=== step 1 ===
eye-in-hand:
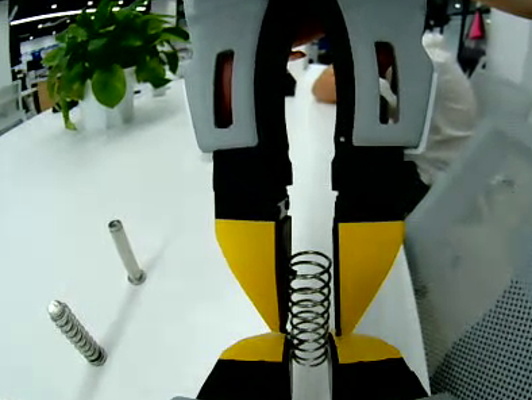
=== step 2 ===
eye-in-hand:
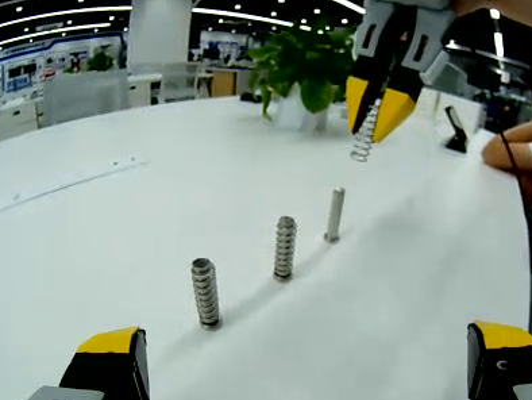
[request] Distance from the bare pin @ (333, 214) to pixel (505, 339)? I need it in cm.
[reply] 22 cm
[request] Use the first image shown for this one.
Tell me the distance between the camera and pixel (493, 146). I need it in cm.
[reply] 19 cm
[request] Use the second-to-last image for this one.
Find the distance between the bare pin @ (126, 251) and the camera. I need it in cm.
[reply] 21 cm
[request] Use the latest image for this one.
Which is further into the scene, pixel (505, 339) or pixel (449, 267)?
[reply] pixel (449, 267)
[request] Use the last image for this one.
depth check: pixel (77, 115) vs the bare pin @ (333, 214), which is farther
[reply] pixel (77, 115)
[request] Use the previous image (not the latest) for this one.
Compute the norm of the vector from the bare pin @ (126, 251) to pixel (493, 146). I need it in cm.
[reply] 32 cm
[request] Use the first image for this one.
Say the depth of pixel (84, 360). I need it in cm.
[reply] 15 cm
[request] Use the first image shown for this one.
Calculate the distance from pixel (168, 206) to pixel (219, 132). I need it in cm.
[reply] 25 cm
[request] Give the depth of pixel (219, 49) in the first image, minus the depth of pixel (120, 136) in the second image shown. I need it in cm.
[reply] -54 cm
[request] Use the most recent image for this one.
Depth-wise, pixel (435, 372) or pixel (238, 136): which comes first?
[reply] pixel (435, 372)
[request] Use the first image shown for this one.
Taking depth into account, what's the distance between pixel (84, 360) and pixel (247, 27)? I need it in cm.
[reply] 23 cm
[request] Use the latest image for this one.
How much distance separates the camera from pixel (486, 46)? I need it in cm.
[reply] 384 cm
